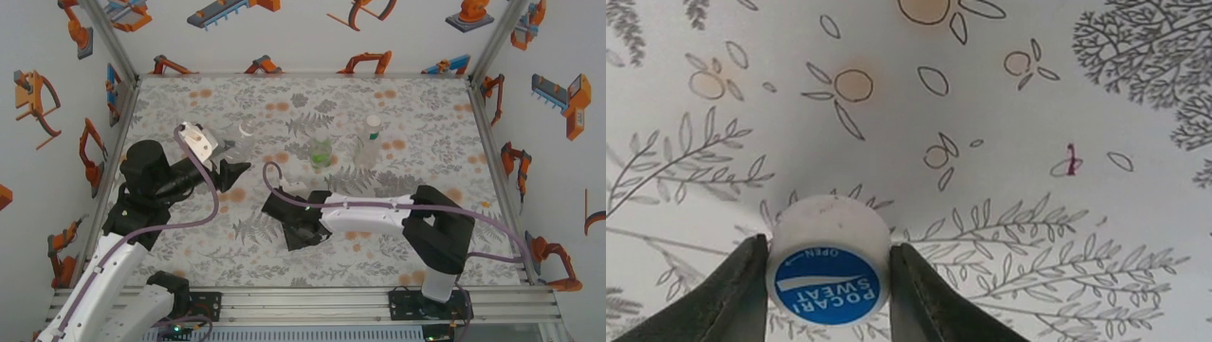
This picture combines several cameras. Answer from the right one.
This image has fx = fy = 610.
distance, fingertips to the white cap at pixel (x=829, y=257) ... 1.7cm
